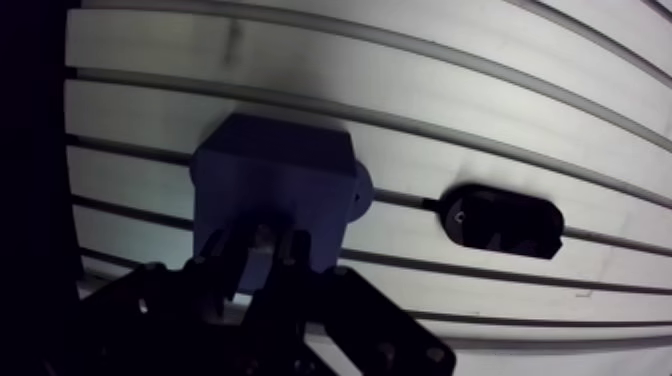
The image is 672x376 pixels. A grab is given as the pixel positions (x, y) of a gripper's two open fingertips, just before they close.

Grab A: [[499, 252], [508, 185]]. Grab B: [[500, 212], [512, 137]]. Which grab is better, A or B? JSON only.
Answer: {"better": "A", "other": "finger_hits_object"}

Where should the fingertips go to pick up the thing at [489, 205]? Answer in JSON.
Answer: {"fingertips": [[500, 257], [506, 179]]}

